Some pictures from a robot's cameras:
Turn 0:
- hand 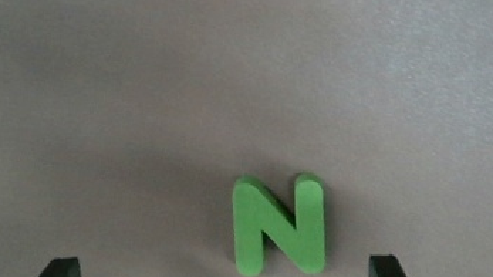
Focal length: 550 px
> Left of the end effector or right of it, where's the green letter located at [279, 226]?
right
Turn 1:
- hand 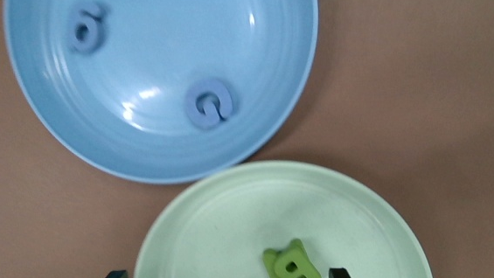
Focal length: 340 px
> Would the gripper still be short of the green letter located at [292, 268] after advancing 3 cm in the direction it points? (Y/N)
Y
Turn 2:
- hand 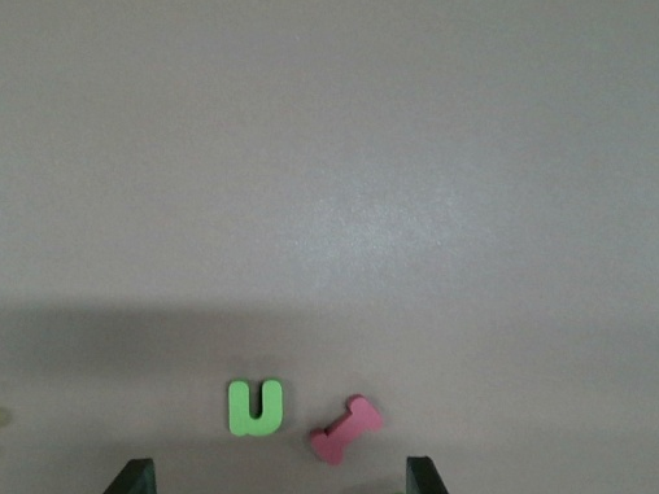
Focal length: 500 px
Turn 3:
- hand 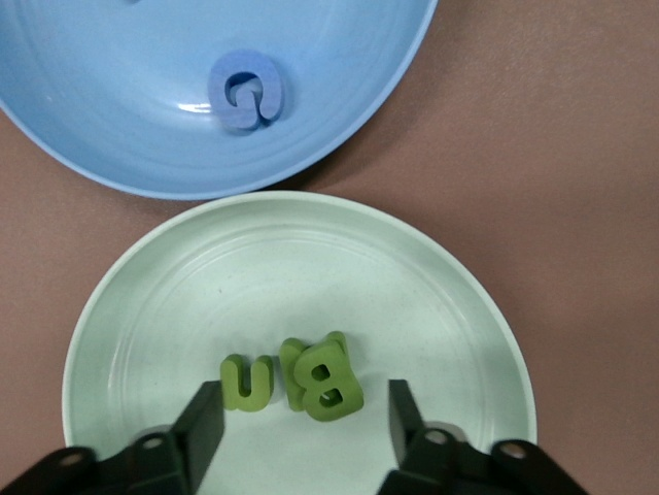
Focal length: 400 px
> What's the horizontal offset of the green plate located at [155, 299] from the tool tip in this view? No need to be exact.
left by 7 cm
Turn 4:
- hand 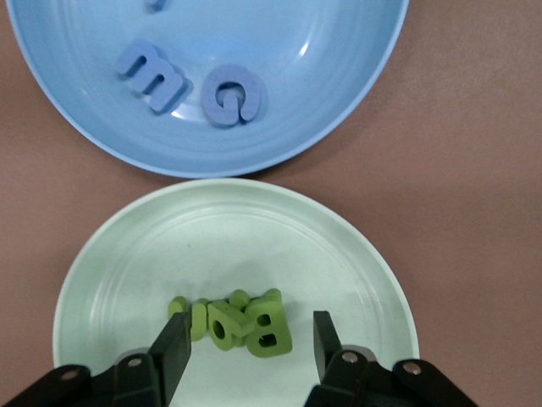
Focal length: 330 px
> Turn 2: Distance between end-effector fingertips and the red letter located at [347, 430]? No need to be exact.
6 cm
